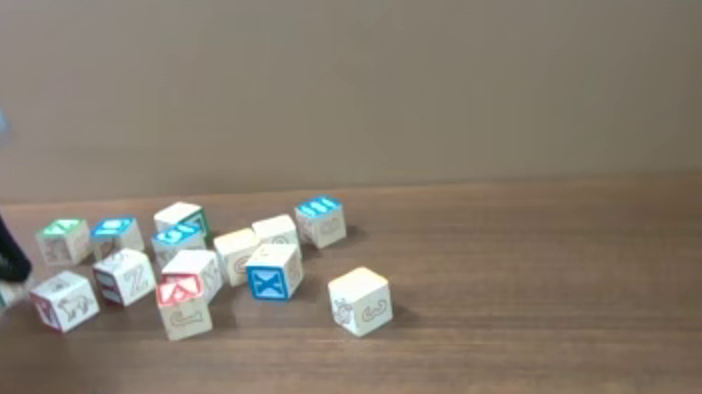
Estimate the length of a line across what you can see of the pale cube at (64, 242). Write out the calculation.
Actual size ≈ 4.1 cm
Edge pixels: (39, 242), (89, 242)
Apparent size = 89 - 39 = 50 px
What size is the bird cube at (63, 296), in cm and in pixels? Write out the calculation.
Actual size ≈ 3.7 cm
Edge pixels: (54, 278), (77, 325)
Apparent size = √((77 - 54)² + (325 - 278)²) = 52 px
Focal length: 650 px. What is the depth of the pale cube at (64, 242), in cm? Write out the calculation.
Distance = focal length · actual size / apparent size = 650 · 4.1 / 50 = 53.3 cm
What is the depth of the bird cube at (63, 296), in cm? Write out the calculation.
Distance = focal length · actual size / apparent size = 650 · 3.7 / 52 = 46.2 cm
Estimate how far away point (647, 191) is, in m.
0.576
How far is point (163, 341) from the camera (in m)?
0.433
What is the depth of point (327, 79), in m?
0.602
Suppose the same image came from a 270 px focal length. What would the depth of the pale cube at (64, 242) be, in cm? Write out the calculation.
Distance = focal length · actual size / apparent size = 270 · 4.1 / 50 = 22.1 cm
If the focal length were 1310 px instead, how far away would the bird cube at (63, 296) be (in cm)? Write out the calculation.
Distance = focal length · actual size / apparent size = 1310 · 3.7 / 52 = 93.2 cm
